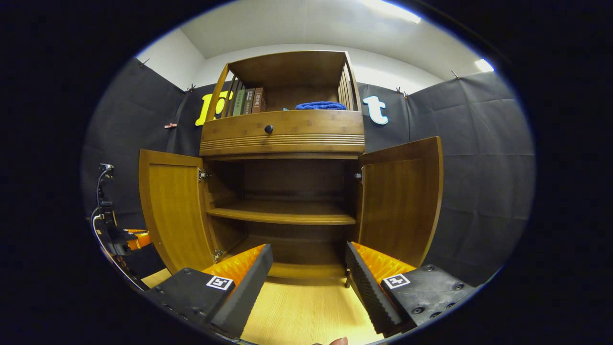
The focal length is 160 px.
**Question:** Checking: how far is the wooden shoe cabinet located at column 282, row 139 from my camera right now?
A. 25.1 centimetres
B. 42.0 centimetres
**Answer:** A

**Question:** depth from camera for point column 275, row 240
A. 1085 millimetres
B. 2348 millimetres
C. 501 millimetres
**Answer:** C

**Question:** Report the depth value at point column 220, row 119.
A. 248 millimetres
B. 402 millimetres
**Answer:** A

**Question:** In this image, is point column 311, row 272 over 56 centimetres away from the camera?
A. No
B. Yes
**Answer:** A

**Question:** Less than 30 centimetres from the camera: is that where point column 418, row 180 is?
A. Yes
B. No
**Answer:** A

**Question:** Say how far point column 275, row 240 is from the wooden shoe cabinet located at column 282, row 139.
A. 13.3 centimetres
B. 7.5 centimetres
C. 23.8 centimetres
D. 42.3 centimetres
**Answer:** D

